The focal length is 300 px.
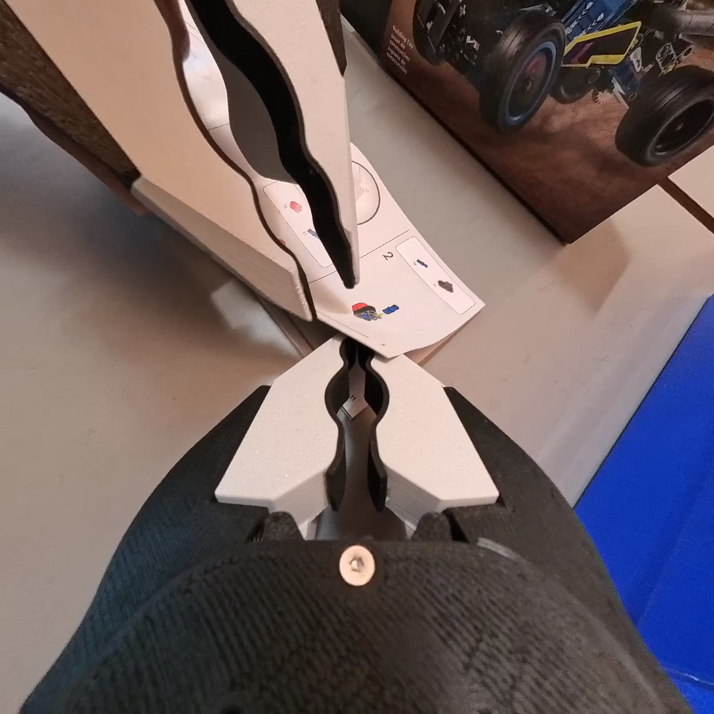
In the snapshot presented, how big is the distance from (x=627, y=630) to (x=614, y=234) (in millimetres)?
278

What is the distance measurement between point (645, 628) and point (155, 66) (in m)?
0.203

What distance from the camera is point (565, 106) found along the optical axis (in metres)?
0.164

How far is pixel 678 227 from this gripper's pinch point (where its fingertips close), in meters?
0.306

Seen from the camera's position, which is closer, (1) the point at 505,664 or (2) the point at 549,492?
(1) the point at 505,664

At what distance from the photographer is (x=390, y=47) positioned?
0.669 feet

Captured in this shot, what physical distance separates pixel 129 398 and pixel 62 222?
8.8 centimetres

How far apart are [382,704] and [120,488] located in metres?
0.123

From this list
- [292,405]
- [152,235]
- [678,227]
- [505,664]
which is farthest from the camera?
[678,227]

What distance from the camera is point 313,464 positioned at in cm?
7.0

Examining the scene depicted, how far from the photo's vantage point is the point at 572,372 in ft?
0.607

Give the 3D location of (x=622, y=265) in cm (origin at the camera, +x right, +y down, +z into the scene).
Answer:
(19.8, -6.8, 22.3)

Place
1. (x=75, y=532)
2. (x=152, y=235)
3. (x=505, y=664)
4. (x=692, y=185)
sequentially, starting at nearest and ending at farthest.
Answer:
(x=505, y=664) → (x=75, y=532) → (x=152, y=235) → (x=692, y=185)

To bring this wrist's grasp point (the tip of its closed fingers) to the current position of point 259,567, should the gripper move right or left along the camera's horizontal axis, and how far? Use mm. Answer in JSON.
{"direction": "left", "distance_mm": 16}

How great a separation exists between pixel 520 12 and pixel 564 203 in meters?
0.101

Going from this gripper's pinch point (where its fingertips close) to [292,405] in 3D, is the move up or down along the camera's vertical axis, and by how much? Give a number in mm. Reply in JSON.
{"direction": "down", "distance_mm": 29}

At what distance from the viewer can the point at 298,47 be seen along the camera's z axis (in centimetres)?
8.1

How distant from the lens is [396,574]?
0.049 metres

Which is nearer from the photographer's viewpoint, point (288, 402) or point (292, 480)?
point (292, 480)

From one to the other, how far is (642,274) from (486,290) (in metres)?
0.142

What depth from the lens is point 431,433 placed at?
7.9 centimetres

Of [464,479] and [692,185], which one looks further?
[692,185]

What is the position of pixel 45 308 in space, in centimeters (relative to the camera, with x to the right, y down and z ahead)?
(-13.1, -2.0, 12.6)

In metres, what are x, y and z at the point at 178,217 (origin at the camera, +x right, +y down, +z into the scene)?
(-0.046, -0.036, 0.078)

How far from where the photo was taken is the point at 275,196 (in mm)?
163

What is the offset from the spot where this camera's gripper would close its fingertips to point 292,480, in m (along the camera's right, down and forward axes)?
(-0.014, 0.042, -0.086)

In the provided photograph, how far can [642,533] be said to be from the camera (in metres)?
0.121
